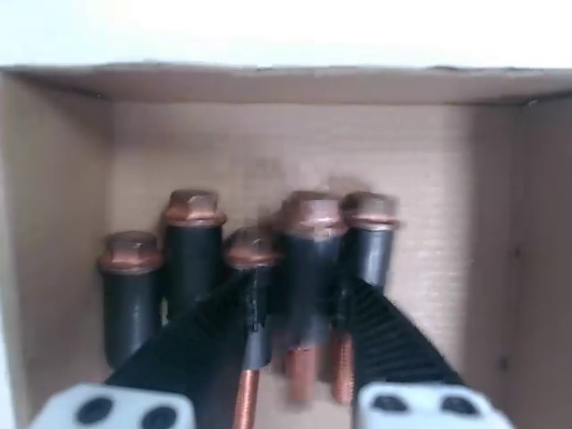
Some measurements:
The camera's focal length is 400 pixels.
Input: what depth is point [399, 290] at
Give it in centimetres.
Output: Depth: 13.2 cm.
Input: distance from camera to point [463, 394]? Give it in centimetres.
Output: Somewhere near 7.7 cm.
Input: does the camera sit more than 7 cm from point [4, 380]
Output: yes
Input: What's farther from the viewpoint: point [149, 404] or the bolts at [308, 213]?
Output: The bolts at [308, 213] is more distant.
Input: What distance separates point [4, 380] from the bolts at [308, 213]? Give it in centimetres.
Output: Estimated: 8.6 cm.
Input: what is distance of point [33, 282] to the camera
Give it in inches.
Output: Maybe 4.0 in.
